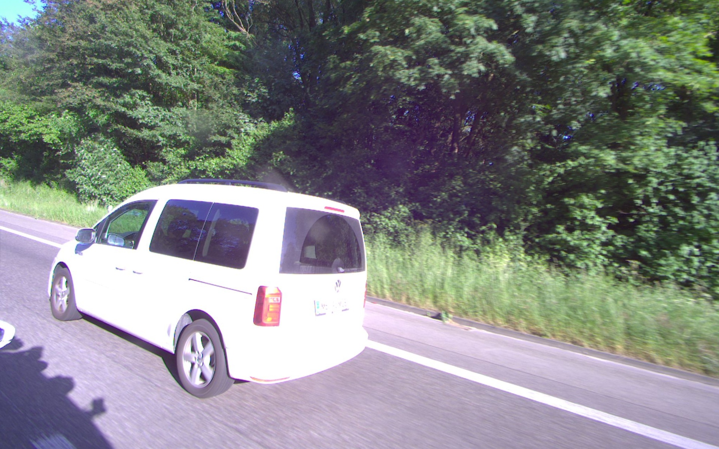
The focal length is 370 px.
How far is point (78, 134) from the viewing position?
22.0m

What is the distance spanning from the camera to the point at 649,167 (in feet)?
27.4

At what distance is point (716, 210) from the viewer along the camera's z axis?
8.37 metres

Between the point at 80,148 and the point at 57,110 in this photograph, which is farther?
the point at 57,110

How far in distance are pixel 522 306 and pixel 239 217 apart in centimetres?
626

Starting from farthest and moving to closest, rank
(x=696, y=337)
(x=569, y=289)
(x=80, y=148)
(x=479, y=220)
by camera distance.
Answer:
(x=80, y=148)
(x=479, y=220)
(x=569, y=289)
(x=696, y=337)

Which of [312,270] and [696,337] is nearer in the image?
[312,270]

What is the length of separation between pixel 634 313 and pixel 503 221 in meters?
5.68

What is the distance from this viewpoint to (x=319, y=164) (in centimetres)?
1462

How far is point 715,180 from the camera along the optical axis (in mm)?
8491

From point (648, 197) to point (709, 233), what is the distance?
1.39 meters

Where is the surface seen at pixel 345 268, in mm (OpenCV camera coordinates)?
(-105, 224, 2522)

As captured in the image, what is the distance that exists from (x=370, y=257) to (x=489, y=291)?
6.25m

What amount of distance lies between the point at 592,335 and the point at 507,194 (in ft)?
17.3

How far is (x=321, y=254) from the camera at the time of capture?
8.46ft

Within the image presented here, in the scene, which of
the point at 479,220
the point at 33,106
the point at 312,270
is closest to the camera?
the point at 312,270

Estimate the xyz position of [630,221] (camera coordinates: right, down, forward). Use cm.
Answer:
(757, -36, 1040)

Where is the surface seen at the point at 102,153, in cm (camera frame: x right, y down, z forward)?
(-1488, -448, 2122)

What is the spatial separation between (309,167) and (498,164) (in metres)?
7.79

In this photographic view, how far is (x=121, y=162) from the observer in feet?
71.8

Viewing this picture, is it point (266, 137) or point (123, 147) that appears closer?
point (266, 137)

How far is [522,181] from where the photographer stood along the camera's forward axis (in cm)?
1080

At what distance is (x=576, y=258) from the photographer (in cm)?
955
